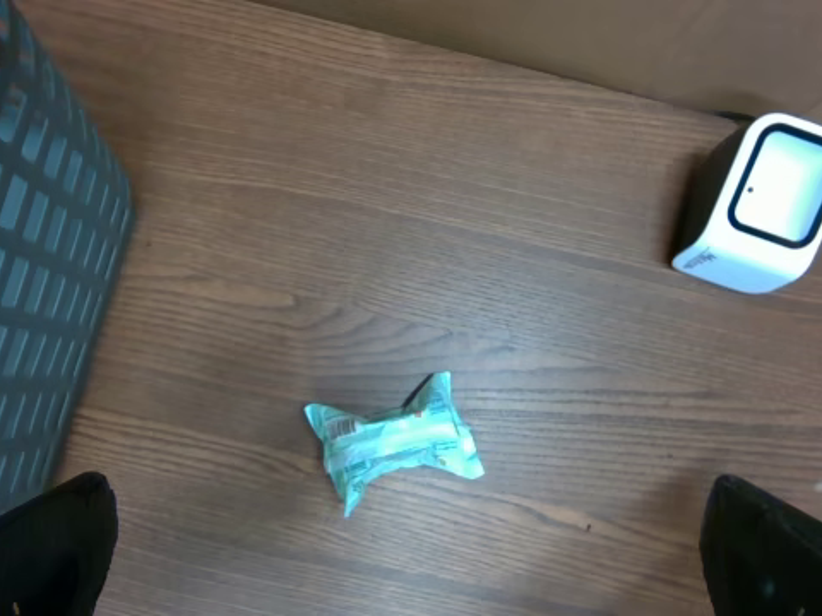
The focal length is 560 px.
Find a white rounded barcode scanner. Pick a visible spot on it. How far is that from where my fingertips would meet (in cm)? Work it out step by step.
Where the fingertips would meet: at (396, 506), depth ≈ 9.5 cm
White rounded barcode scanner: at (773, 177), depth ≈ 42.3 cm
Ahead = object depth − fingertip depth = 42.3 − 9.5 = 32.8 cm
Right of the fingertips ≈ 28.6 cm
Down from the fingertips ≈ -13.6 cm
Straight-line distance = √(ahead² + right² + down²) = √(32.8² + 28.6² + (-13.6)²) = 45.6 cm
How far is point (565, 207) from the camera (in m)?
0.49
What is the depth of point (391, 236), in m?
0.47
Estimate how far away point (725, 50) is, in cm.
43.9
